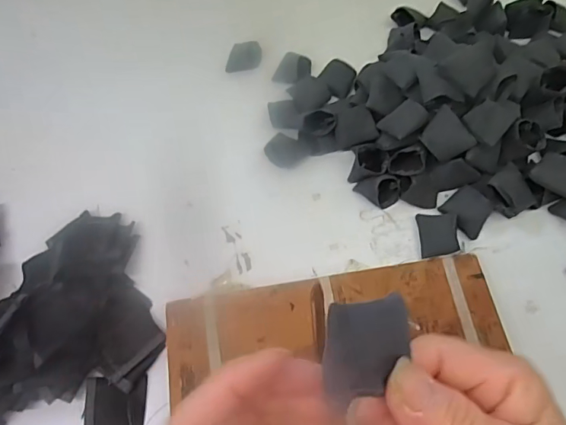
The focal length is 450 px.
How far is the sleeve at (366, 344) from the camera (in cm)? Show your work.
Edge pixels: (345, 303), (345, 409)
Actual size: about 3.6 cm
Size in pixels = 409 - 303 = 106 px
Depth = focal length * actual size / size in pixels = 450 * 3.6 / 106 = 15.3 cm
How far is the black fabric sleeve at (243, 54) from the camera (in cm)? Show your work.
Edge pixels: (228, 57), (261, 57)
Actual size: about 3.9 cm
Size in pixels = 261 - 228 = 33 px
Depth = focal length * actual size / size in pixels = 450 * 3.9 / 33 = 53.2 cm
